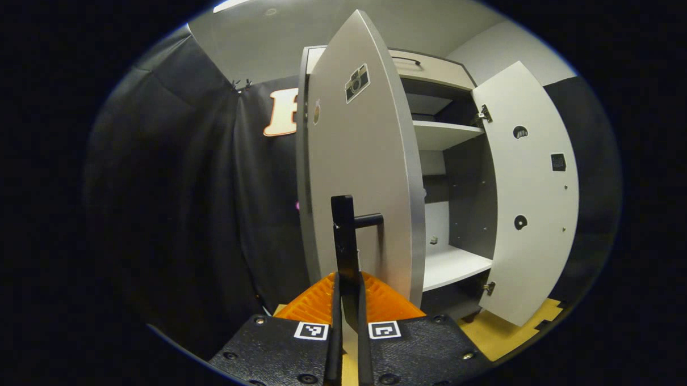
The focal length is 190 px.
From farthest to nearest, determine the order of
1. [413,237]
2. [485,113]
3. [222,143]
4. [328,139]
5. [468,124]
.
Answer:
[222,143], [468,124], [485,113], [328,139], [413,237]

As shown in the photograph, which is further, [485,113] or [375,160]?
[485,113]

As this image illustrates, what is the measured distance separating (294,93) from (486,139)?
32.68 inches

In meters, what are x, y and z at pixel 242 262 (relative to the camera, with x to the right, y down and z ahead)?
(-0.469, 0.362, 0.686)

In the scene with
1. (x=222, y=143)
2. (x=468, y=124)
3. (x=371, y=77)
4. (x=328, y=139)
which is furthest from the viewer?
(x=222, y=143)

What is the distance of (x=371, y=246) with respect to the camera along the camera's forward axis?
0.492ft

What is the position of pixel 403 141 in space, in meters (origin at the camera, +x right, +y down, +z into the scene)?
(0.041, -0.040, 0.115)

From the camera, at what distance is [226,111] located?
2.098 ft

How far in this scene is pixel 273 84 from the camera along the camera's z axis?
2.486 feet

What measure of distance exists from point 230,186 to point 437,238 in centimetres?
92.2

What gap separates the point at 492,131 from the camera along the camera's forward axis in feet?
1.092

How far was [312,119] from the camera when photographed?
298 mm

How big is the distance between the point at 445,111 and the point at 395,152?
2.025ft

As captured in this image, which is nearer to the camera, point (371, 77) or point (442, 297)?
point (371, 77)

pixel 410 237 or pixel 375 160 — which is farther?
pixel 375 160

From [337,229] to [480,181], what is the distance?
0.536 meters

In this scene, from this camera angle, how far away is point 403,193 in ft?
0.378

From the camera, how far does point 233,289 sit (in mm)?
554

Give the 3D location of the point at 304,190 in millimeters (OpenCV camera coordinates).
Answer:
(-70, -6, 317)

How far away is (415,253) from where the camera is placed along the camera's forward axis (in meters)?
0.106

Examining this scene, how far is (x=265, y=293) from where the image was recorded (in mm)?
735

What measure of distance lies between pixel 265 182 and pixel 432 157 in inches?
27.82

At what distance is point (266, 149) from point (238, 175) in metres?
0.188
